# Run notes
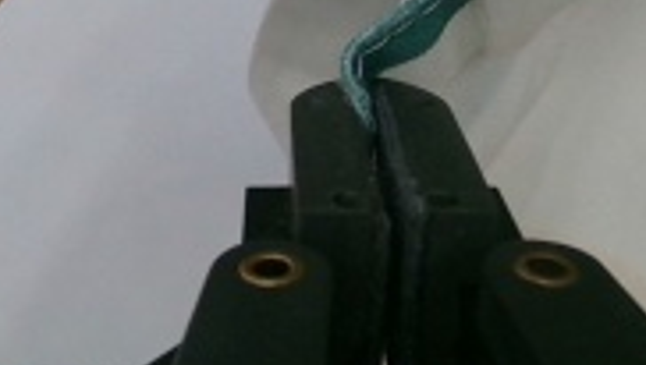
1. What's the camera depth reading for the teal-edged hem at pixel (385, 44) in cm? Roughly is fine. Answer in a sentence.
Along the camera's viewing axis, the teal-edged hem at pixel (385, 44) is 11 cm out.
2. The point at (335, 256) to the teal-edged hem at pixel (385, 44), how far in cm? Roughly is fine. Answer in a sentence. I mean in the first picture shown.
The distance from the point at (335, 256) to the teal-edged hem at pixel (385, 44) is 4 cm.
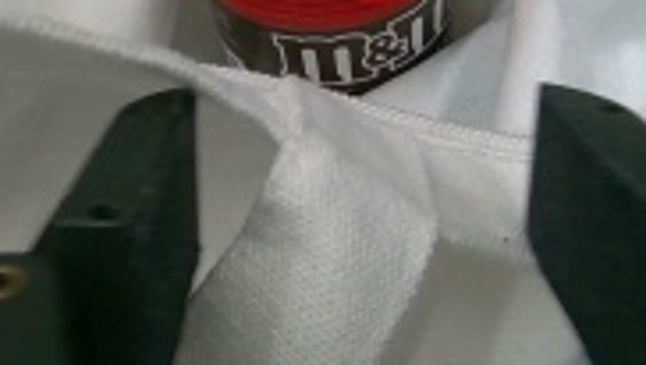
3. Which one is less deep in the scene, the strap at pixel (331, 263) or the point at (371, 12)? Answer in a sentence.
Between the strap at pixel (331, 263) and the point at (371, 12), the one closer to the camera is the strap at pixel (331, 263).
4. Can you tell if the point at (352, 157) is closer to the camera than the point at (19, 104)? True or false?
true
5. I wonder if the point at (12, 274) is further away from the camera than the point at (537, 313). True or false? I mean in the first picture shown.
true
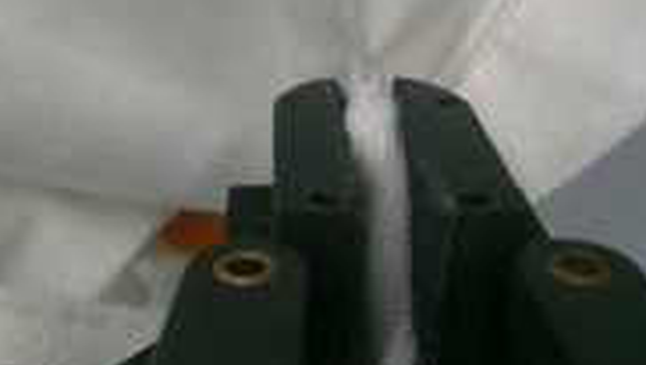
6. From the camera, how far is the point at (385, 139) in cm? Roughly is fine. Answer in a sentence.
The point at (385, 139) lies at roughly 9 cm from the camera.
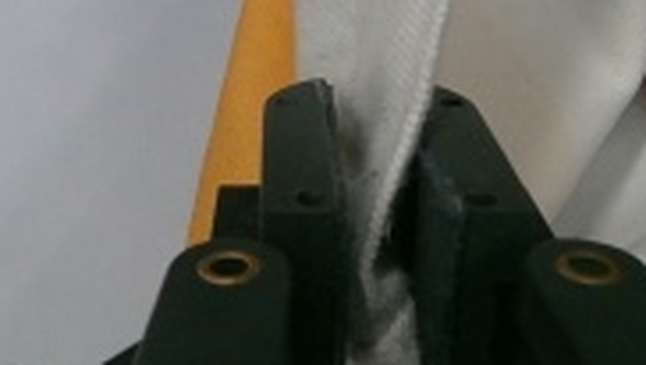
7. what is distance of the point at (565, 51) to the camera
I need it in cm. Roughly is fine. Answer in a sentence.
The distance from the camera to the point at (565, 51) is 18 cm.
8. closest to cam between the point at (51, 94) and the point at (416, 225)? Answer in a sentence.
Comparing how far the point at (51, 94) and the point at (416, 225) are from the camera, the nearer is the point at (416, 225).
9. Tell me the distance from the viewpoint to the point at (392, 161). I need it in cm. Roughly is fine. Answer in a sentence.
In this image, the depth of the point at (392, 161) is roughly 9 cm.
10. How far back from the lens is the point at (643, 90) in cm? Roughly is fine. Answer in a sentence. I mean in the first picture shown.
The depth of the point at (643, 90) is 17 cm.
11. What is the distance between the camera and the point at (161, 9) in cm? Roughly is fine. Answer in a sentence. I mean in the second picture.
The camera sees the point at (161, 9) at a depth of 19 cm.
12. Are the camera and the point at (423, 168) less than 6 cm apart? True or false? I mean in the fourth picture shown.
false
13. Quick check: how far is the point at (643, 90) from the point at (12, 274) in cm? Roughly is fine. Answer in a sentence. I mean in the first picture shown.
The segment joining the point at (643, 90) and the point at (12, 274) has a length of 20 cm.
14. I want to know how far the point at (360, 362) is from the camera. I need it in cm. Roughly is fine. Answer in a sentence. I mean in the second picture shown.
The camera is separated from the point at (360, 362) by 9 cm.
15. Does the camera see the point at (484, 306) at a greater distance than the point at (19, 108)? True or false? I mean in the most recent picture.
false
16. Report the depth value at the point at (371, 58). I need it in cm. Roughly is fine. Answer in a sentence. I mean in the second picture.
The z-distance from the camera to the point at (371, 58) is 18 cm.
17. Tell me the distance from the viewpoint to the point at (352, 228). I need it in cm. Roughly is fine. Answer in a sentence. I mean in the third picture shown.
The depth at the point at (352, 228) is 8 cm.
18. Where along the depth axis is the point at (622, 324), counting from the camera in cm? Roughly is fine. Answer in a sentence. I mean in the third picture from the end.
The point at (622, 324) lies at roughly 8 cm from the camera.
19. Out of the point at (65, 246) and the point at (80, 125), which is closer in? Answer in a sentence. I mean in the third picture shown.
The nearer to the camera, of the point at (65, 246) and the point at (80, 125), is the point at (80, 125).
